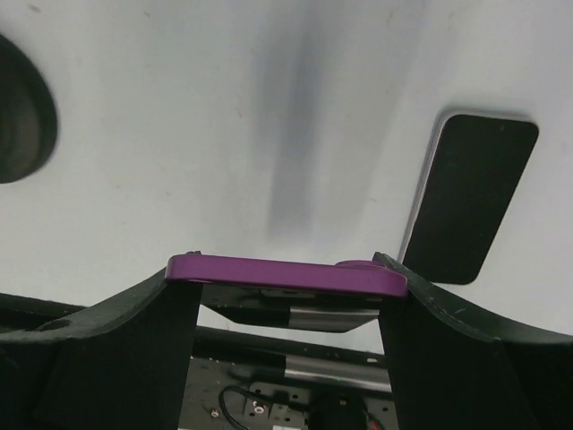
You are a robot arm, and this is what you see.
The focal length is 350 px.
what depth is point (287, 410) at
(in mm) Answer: I'd say 391 millimeters.
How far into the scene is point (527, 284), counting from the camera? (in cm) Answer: Roughly 32.1 centimeters from the viewpoint.
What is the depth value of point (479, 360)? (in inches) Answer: I'd say 2.5 inches.
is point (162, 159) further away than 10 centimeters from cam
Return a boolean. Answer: true
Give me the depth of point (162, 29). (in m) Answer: Roughly 0.235 meters from the viewpoint.
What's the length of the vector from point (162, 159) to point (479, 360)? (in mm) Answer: They're about 261 millimeters apart.
